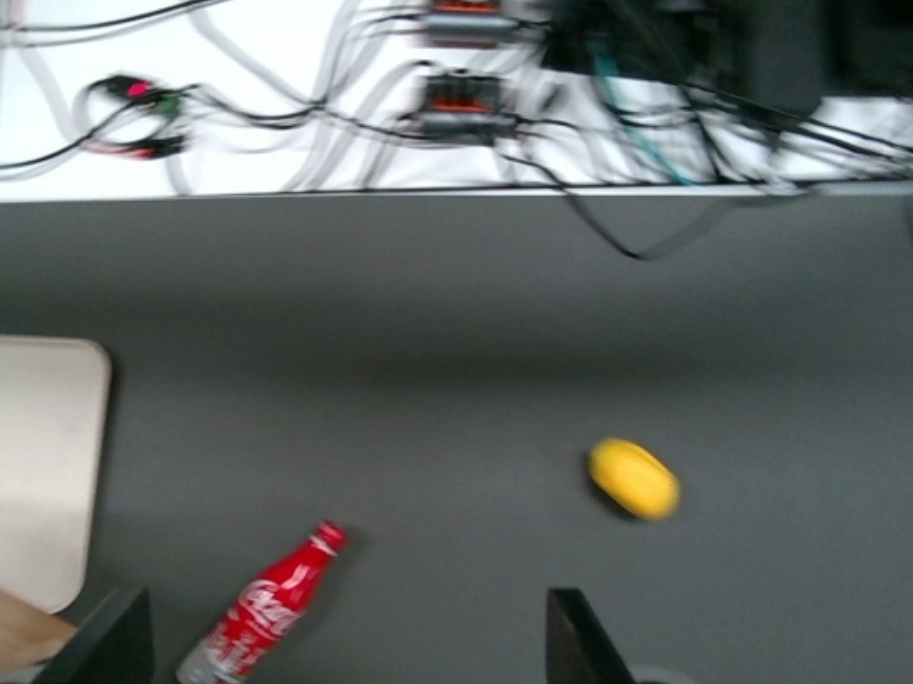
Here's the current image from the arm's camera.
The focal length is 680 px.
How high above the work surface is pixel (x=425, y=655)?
0.0 cm
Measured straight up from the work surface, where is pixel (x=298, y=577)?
4.0 cm
